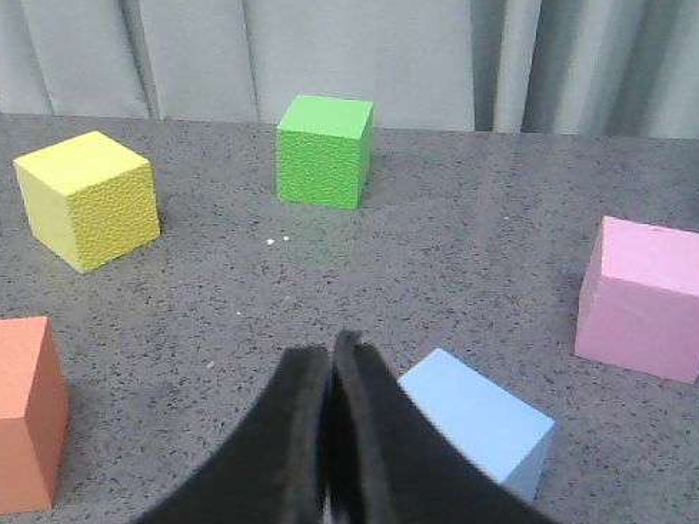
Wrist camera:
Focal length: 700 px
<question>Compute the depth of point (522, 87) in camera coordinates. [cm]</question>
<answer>Around 61.9 cm.</answer>
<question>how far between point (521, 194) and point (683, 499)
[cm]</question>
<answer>Around 26.5 cm.</answer>
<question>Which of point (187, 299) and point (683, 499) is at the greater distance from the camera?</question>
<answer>Point (187, 299).</answer>
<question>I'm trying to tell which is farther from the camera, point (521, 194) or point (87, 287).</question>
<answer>Point (521, 194).</answer>
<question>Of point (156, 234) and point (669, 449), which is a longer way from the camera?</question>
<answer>Point (156, 234).</answer>
